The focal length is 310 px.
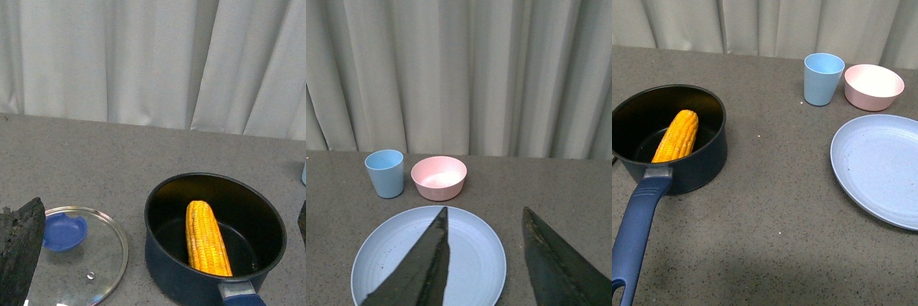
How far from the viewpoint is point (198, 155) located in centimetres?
64.2

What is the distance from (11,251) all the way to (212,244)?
32.9 centimetres

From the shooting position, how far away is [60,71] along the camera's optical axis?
66.5 centimetres

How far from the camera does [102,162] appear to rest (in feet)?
1.942

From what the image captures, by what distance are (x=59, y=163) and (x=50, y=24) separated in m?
0.284

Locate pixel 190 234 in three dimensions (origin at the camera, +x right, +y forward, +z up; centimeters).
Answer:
(4.8, 39.9, -10.6)

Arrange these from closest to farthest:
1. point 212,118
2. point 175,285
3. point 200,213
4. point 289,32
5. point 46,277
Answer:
point 175,285 → point 46,277 → point 200,213 → point 289,32 → point 212,118

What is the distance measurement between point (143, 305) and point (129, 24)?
1.652ft

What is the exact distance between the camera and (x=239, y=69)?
645mm

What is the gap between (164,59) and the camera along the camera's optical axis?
628 mm

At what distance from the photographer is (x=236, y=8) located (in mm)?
561

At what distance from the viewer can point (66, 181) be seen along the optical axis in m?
0.538

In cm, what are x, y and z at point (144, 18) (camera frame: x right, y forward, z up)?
(-1.7, 59.3, 26.2)

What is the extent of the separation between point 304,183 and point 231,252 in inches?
9.96

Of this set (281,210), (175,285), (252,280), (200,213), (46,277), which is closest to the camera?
(252,280)

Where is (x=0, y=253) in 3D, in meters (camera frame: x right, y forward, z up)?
(-0.036, 0.070, -0.024)

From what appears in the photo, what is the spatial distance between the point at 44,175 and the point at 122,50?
30.3 centimetres

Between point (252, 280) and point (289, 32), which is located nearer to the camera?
point (252, 280)

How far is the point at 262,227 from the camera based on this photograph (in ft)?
1.330

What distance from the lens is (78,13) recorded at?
0.590 meters

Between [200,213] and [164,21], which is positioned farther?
[164,21]

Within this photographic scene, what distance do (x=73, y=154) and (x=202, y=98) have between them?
30.0cm

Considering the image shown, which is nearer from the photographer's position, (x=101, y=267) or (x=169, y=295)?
(x=169, y=295)
